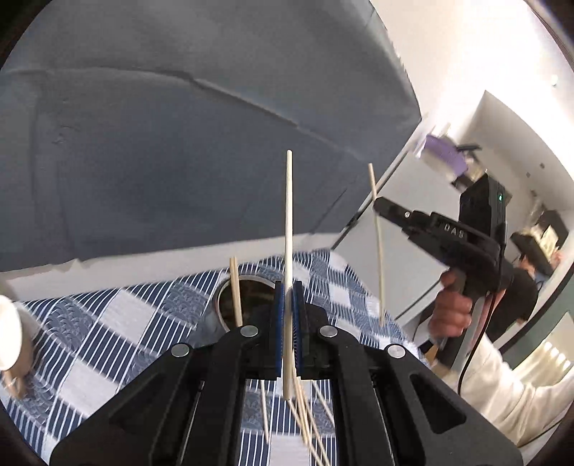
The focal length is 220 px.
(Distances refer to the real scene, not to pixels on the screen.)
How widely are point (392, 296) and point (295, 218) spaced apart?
2.048 feet

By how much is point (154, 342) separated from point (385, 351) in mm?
323

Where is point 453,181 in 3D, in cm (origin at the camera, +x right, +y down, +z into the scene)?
(73.2, -22.8, 74.1)

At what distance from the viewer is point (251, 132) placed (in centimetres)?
31.9

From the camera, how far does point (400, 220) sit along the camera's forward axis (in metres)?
0.219

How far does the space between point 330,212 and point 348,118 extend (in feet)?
1.182

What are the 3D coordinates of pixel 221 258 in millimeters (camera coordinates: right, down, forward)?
(-143, 56, 477)

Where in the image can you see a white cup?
[10, 333]

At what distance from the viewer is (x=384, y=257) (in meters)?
0.906

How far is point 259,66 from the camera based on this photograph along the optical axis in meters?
0.238

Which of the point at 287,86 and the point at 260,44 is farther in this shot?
the point at 287,86

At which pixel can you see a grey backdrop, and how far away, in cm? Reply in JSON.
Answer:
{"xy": [161, 161], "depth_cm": 25.9}

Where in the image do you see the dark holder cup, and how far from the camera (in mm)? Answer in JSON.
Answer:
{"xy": [247, 297], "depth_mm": 259}

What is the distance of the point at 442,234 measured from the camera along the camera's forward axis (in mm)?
172

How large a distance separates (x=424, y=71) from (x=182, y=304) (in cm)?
88.9

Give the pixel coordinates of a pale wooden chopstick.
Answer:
(288,229)

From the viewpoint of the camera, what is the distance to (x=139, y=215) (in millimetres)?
293

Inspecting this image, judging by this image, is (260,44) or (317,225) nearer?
(260,44)

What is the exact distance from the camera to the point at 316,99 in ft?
1.123

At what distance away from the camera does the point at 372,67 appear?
34.1 centimetres

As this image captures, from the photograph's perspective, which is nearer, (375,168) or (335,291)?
(335,291)
